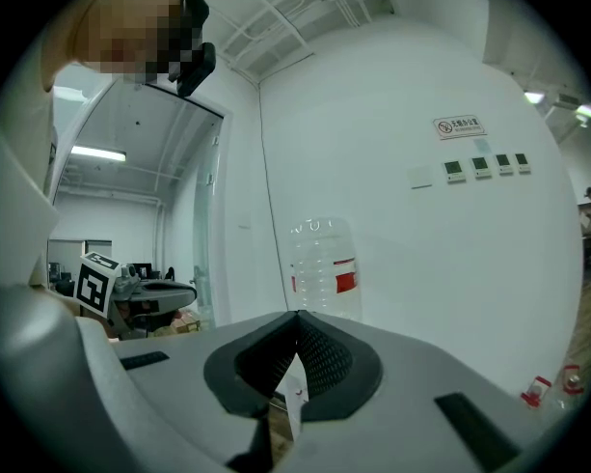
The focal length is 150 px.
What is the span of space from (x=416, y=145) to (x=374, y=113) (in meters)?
0.29

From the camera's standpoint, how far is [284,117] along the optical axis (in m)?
0.94

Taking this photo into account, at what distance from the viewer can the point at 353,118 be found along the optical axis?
0.64 m

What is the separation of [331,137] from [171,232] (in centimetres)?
417.7

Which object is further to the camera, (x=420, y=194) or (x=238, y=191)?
(x=238, y=191)

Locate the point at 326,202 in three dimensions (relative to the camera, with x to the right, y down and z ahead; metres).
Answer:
(0.155, -0.173, 0.717)

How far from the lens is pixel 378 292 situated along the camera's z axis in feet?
1.79

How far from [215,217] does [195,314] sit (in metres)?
1.82

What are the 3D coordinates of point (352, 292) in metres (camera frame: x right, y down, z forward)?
(0.194, 0.191, 0.458)

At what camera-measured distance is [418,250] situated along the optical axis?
46.7 centimetres

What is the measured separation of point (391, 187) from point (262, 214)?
76.1 cm

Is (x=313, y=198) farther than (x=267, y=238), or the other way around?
(x=267, y=238)

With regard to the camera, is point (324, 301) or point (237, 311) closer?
point (324, 301)

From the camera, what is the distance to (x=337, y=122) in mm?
697

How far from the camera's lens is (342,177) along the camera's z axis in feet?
2.21

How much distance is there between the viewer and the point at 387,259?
53.9 cm

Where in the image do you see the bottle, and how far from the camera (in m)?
[324,266], 0.448 m

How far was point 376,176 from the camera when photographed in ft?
1.90
